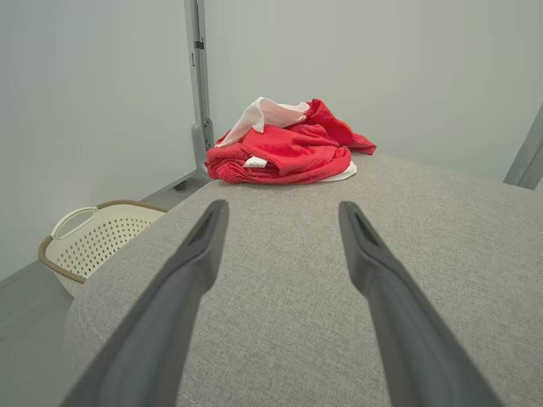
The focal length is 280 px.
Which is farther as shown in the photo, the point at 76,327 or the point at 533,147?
the point at 533,147

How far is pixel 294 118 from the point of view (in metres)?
0.430

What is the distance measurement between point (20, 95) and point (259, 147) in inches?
19.16

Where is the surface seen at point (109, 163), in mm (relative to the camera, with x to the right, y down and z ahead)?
(-421, -106, 709)

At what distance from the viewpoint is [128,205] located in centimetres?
72.1

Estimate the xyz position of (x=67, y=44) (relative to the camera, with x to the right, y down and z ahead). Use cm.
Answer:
(-42.0, -32.6, 53.9)

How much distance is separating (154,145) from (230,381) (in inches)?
30.12

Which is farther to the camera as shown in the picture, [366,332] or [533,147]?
[533,147]

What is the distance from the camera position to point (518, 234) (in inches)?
12.28

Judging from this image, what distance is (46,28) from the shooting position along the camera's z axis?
49.8 centimetres

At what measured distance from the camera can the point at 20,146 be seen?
525 millimetres

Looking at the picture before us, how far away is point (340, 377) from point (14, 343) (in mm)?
697

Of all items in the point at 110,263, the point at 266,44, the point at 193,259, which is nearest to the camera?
the point at 193,259

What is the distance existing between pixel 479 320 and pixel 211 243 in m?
0.255

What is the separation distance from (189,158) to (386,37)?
0.708 metres

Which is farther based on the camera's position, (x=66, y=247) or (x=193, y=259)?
(x=66, y=247)

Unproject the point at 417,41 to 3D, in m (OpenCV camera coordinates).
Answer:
(0.357, -0.398, 0.644)

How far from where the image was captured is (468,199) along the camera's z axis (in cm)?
37.2

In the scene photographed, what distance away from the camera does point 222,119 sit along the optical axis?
1027 mm

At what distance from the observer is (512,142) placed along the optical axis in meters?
0.648

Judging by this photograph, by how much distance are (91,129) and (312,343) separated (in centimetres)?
68.7

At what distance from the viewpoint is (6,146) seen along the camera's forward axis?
50.4 centimetres

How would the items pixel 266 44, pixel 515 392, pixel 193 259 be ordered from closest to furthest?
1. pixel 193 259
2. pixel 515 392
3. pixel 266 44
